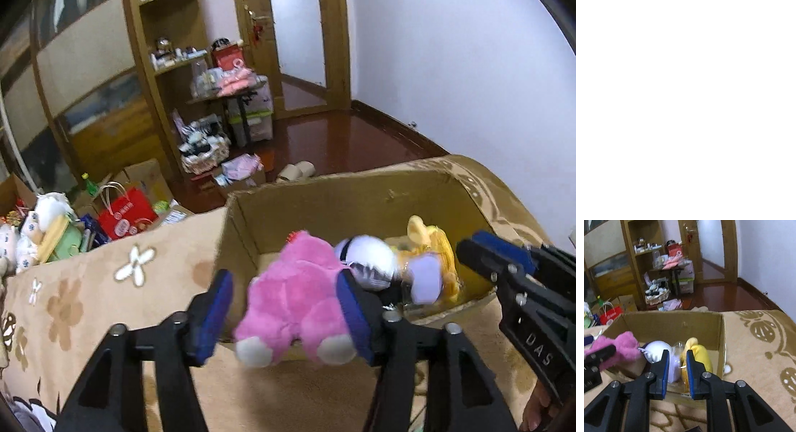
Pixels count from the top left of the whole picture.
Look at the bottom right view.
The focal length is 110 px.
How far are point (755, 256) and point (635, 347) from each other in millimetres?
1767

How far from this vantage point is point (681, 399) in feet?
0.422

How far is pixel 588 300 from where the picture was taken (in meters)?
1.247

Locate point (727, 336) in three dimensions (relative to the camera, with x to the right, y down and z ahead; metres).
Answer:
(0.105, 0.028, 0.303)

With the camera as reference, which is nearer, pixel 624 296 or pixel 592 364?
pixel 592 364

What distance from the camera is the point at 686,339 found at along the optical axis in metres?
0.260

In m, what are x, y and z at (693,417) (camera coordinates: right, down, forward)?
(0.012, 0.167, 0.158)

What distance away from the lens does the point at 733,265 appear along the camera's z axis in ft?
5.529

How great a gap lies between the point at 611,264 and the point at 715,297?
1.463 metres

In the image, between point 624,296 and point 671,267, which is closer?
point 671,267

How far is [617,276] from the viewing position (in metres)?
1.122

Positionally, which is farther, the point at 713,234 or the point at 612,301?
the point at 713,234

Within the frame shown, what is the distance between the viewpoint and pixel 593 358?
0.304ft

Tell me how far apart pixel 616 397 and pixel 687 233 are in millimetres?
1899

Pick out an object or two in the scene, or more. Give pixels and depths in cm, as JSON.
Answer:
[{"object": "pale purple toy", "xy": [674, 369], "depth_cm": 14.5}, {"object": "yellow plush", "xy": [700, 354], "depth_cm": 17.4}]

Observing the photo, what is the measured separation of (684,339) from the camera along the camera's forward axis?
0.261m

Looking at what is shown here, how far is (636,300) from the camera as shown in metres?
1.323

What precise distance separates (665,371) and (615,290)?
1574mm
